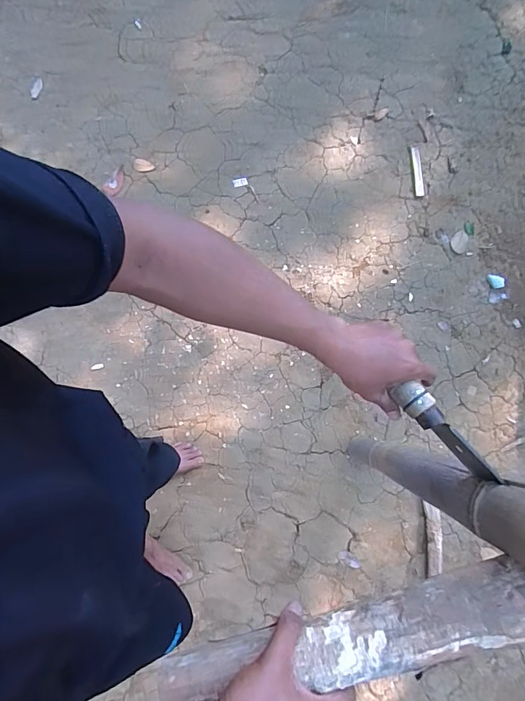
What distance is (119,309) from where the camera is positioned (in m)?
1.37

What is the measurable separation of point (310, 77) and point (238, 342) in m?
1.12

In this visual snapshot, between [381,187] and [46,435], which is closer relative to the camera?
[46,435]

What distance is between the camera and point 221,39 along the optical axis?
64.19 inches

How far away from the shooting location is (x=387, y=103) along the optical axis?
5.338 feet

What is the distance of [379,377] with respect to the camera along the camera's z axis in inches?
17.29

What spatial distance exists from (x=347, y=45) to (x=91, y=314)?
148.9 cm

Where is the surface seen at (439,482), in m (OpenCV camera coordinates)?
(0.234, 0.175, 0.545)

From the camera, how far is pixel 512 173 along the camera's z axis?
1583mm

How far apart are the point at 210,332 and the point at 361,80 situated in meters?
1.20

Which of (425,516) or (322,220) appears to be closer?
(425,516)

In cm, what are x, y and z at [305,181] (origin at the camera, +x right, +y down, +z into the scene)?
(16.0, -63.1, 154.1)

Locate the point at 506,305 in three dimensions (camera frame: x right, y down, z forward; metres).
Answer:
(0.877, -0.162, 1.480)

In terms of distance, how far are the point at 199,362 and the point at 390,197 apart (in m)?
0.94

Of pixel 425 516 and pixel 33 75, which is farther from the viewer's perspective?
pixel 33 75

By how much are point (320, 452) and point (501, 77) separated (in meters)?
1.68

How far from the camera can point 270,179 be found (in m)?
1.53

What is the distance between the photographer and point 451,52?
1.68 metres

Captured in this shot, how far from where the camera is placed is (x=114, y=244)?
253mm

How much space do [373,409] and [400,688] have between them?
783 millimetres

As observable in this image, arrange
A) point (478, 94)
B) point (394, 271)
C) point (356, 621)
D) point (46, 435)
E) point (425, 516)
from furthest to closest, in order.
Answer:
point (478, 94) > point (394, 271) > point (425, 516) > point (356, 621) > point (46, 435)

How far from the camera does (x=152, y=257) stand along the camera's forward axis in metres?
0.29

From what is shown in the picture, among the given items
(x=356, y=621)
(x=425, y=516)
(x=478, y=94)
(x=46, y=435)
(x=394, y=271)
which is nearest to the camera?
(x=46, y=435)
